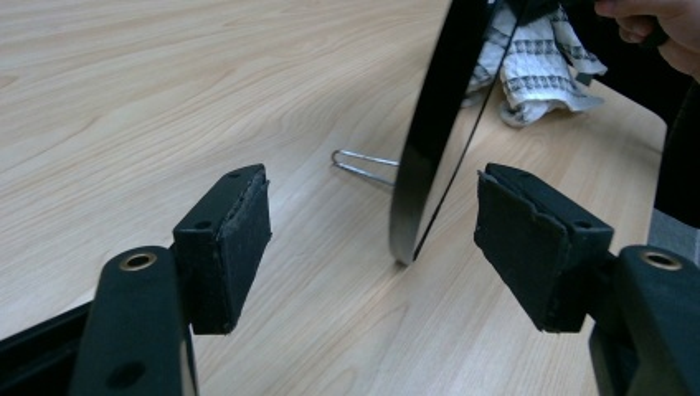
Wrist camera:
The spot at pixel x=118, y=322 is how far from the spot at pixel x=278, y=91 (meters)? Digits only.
0.270
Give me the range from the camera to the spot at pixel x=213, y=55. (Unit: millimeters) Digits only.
312
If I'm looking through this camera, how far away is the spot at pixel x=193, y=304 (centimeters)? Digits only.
7.7
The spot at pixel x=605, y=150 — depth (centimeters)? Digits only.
37.5
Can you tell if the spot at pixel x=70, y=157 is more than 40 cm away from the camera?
No.
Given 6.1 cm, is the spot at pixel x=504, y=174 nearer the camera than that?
No.
